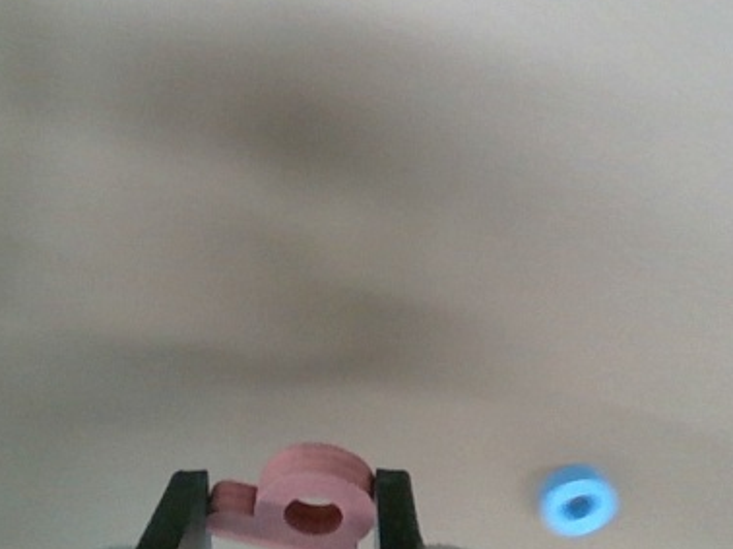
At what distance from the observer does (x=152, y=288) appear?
230mm

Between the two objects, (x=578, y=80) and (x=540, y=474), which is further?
(x=540, y=474)

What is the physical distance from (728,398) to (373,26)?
17.3 centimetres

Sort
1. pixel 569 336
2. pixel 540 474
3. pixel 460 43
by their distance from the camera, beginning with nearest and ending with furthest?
pixel 460 43
pixel 569 336
pixel 540 474

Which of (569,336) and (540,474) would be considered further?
(540,474)

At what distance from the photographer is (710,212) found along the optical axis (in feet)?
0.760

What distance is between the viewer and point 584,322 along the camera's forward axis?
245mm

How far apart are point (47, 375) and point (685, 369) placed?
0.686 ft

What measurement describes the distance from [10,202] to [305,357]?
0.333 feet

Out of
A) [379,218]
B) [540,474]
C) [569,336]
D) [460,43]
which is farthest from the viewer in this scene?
[540,474]

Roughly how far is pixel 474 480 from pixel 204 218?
0.433ft

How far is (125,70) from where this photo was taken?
0.202 metres

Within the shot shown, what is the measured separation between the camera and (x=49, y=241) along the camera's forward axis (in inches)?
8.71

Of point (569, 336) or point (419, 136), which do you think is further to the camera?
point (569, 336)

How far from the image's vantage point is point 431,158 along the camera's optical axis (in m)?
0.218

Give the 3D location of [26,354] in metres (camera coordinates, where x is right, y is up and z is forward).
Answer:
(-0.109, -0.025, 0.237)

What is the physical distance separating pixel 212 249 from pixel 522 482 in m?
0.137

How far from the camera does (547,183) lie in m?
0.224

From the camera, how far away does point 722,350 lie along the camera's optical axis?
0.829 ft

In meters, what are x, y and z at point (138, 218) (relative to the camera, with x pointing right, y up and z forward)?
(-0.068, 0.017, 0.220)

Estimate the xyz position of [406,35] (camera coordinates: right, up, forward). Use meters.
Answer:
(0.011, 0.065, 0.203)

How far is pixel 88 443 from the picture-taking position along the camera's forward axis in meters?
0.252

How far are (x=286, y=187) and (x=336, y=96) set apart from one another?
31 mm
